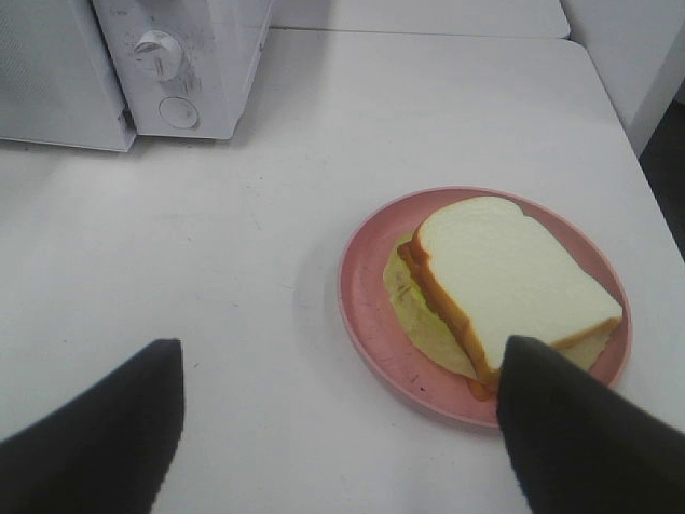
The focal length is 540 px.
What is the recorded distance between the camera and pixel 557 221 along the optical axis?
43.7 cm

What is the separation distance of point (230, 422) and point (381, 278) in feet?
0.507

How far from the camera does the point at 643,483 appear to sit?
72 mm

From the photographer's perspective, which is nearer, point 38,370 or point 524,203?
point 38,370

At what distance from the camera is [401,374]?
0.382 metres

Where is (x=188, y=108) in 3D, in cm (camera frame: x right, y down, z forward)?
(-14.2, -13.6, 49.3)

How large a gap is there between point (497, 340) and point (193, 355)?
0.214 metres

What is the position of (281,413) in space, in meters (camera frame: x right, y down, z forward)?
(-0.042, 0.105, 0.370)

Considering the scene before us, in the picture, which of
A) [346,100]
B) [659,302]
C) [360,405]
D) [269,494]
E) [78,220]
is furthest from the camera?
[346,100]

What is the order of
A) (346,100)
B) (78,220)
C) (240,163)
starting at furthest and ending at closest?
1. (346,100)
2. (240,163)
3. (78,220)

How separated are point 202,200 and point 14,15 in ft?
0.679

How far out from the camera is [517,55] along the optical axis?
0.654 m

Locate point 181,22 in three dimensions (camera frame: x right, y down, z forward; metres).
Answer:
(-0.128, -0.187, 0.427)

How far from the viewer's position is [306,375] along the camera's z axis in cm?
38.7

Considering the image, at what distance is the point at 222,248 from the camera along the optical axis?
0.457m

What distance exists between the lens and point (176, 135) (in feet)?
1.703

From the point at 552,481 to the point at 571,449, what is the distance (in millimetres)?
11

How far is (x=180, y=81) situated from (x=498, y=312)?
0.330 meters

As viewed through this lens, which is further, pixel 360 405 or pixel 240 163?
pixel 240 163

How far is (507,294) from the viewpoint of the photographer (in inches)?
14.51

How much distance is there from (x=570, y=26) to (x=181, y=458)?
69.9 centimetres

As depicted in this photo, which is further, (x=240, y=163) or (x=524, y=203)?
(x=240, y=163)

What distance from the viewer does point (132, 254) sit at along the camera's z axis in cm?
45.3
